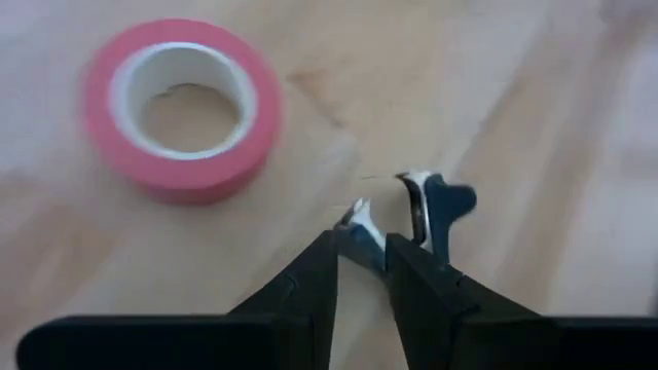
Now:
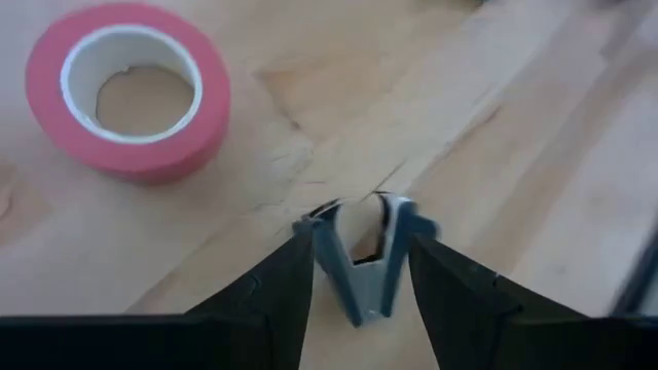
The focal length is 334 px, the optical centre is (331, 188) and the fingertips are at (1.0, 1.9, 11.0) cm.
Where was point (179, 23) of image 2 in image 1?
[225, 36]
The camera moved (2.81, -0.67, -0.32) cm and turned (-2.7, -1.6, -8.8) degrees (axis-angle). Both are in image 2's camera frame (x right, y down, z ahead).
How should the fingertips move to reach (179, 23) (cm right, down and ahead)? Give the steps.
In image 1: (225, 36)
Lens distortion: small
Without the rotation = (225, 36) rotated by (2.7, 1.6, 8.8) degrees = (259, 4)
Parallax in x = 259 - 179 = 80 px
Pixels from centre = 259 - 331 = -72 px
Depth = (focal length * move right - pixels from centre * move ahead) / parallax = (334 * 2.81 - (-72) * (-0.32)) / 80 = (938.54 - 23.04) / 80 = 915.5 / 80 = 11.4 cm
Right of the camera = (x - centre x) * depth / focal length = (179 - 331) * 11.4 / 334 = -5.2 cm
Down from the camera = (y - centre y) * depth / focal length = (23 - 188) * 11.4 / 334 = -5.6 cm
From the fingertips = (right, down, depth) - fingertips = (-5.2, -5.6, 11.4) - (1.0, 1.9, 11.0) = (-6.2, -7.5, 0.4) cm
Between the fingers? no
